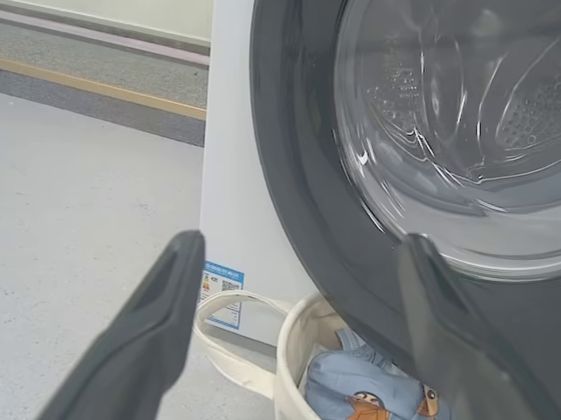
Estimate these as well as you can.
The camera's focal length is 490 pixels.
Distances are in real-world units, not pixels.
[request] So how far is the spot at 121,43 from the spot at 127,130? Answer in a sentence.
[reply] It's about 1.3 ft.
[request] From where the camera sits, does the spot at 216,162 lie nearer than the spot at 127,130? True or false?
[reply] True
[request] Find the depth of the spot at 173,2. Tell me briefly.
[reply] 5.0 ft from the camera.
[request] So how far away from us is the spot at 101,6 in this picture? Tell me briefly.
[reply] Roughly 5.3 ft.
